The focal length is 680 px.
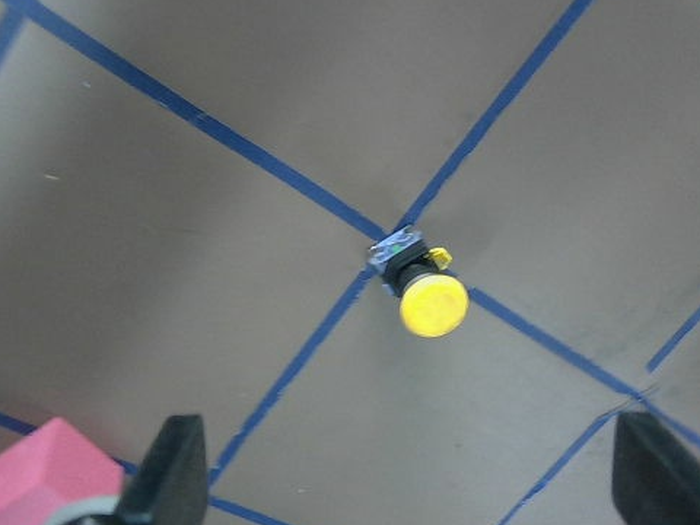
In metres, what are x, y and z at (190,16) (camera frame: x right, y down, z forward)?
(-0.083, -0.128, 0.357)

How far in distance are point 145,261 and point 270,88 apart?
0.129 meters

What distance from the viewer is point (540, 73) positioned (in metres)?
0.406

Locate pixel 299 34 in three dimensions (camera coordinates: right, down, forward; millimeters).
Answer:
(-27, -124, 371)

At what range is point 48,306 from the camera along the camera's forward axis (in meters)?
0.413

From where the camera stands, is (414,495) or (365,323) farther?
(414,495)

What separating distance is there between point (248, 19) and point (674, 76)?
26.4 cm

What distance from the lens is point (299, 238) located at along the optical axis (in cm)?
42.4

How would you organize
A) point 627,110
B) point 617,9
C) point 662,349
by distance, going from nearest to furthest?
point 617,9
point 627,110
point 662,349

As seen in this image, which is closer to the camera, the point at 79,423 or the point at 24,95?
the point at 24,95

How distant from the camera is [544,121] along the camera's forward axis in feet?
1.381

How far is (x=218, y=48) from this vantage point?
0.366m

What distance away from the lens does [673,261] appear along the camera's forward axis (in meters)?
0.487

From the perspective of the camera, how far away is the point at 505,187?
43.6 centimetres

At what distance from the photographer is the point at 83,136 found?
373 millimetres

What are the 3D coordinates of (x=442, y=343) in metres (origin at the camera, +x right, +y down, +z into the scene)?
(0.065, 0.057, 0.480)

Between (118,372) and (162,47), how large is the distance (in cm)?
20.7

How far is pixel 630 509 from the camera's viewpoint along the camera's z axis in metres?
0.135

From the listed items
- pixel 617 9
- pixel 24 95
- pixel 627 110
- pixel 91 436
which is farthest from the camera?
pixel 91 436

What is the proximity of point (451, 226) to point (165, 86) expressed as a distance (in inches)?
7.64

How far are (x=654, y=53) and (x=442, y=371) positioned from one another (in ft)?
0.822

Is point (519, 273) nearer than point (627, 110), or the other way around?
point (627, 110)

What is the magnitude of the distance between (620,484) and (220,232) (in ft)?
1.017
